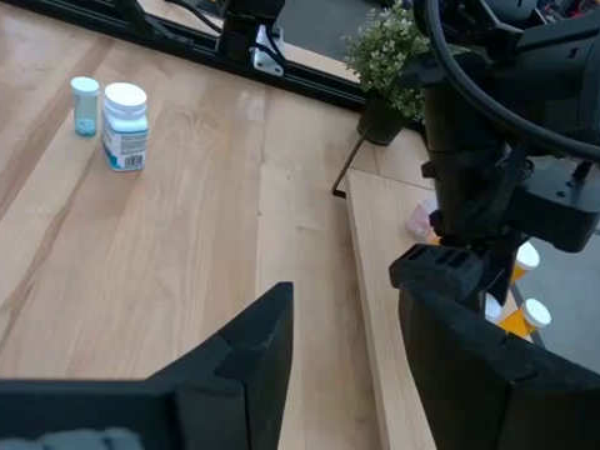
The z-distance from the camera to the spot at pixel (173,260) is 15.5 in.
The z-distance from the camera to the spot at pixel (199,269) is 15.7 in.
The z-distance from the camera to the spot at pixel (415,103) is 21.9 in.
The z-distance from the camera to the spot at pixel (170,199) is 17.5 in.
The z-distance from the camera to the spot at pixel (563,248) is 10.4 in.
